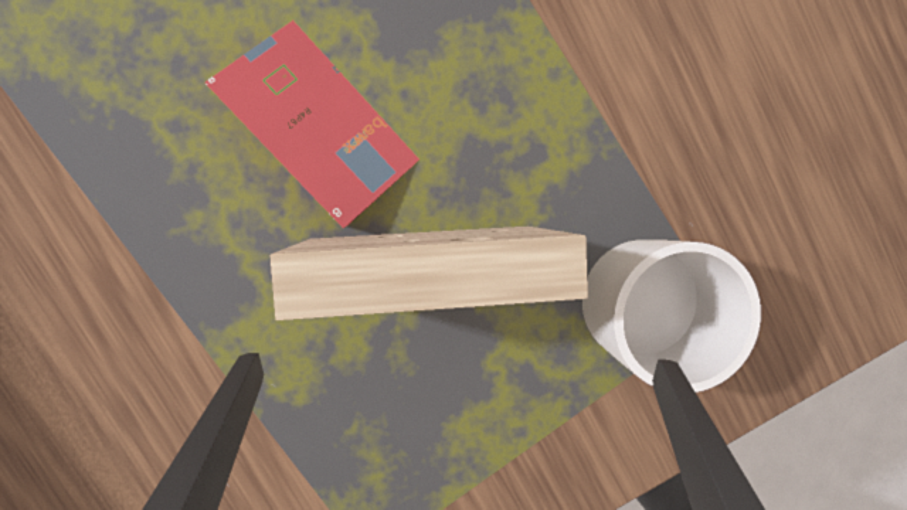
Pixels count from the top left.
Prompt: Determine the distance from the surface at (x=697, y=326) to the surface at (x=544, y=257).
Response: 6.6 in

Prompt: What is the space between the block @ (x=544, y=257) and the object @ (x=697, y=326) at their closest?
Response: 1.4 in

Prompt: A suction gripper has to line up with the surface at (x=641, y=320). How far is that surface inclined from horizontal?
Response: 0 degrees

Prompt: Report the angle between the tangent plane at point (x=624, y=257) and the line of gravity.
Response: 2 degrees

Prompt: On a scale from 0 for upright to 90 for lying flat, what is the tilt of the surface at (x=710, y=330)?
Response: 3 degrees

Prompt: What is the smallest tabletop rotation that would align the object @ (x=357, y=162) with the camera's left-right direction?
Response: 47 degrees

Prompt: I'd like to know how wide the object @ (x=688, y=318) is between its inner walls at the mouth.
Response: 2.9 in

